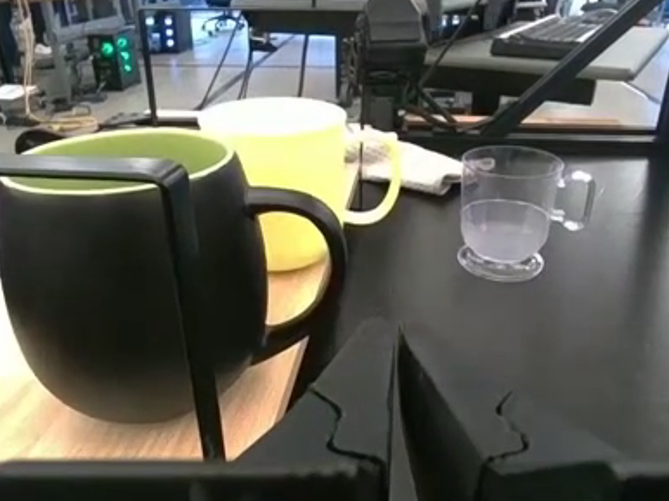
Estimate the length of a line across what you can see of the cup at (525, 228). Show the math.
True size ~ 10.6 cm
Opposite edges: (524, 280), (529, 149)
Size in pixels = sqrt((529 - 524)**2 + (280 - 149)**2) = 131 px
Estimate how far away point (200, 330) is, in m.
0.152
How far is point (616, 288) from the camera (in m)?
0.429
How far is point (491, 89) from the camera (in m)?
0.995
